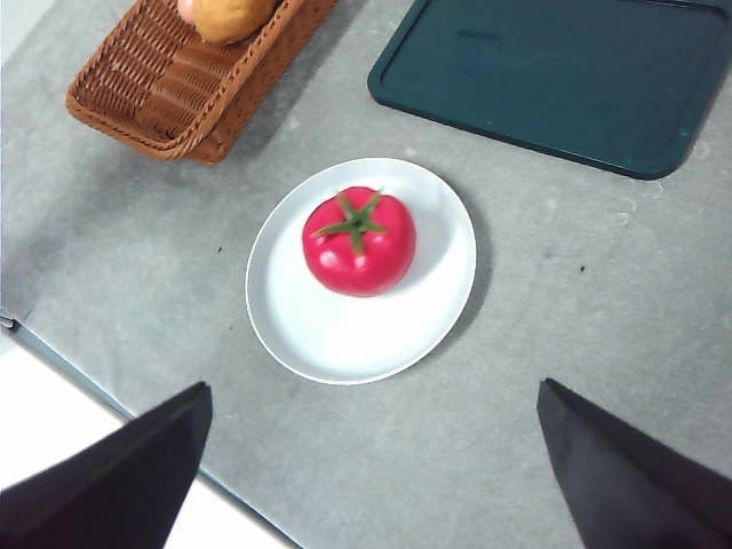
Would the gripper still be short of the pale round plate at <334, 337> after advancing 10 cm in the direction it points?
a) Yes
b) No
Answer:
a)
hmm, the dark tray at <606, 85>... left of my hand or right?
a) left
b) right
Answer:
b)
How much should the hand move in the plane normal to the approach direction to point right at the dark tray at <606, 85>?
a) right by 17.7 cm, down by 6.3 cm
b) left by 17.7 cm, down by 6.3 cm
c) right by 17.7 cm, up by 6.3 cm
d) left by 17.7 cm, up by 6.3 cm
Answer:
c)
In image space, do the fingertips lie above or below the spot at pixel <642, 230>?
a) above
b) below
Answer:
b)
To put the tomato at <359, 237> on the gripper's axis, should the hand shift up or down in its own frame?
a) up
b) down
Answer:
b)
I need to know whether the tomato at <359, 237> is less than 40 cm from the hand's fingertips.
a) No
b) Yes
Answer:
b)
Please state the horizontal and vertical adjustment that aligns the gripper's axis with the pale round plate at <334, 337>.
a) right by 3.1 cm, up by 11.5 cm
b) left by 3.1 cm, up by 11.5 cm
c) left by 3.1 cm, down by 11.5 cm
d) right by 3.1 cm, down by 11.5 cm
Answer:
c)
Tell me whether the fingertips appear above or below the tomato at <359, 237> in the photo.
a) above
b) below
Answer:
b)
